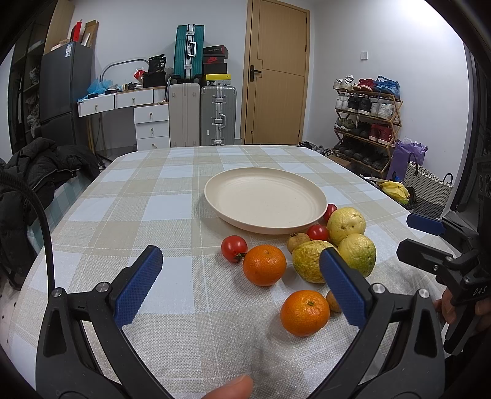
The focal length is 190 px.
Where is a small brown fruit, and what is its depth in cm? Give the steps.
Location: (299, 238)
Opposite edges: (286, 247), (306, 234)
Apparent size = √((306 − 286)² + (247 − 234)²) = 24 px
Physical size ≈ 3.2 cm
Depth = focal length × physical size ÷ apparent size = 190 × 3.2 ÷ 24 = 25.3 cm
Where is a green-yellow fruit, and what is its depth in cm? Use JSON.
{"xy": [357, 249], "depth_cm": 17.9}
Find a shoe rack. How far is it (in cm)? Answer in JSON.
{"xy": [394, 122], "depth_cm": 143.6}
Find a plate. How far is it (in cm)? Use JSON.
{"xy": [258, 200], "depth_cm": 35.9}
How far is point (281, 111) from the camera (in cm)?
287.2
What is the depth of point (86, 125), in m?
1.62
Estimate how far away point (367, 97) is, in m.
1.58
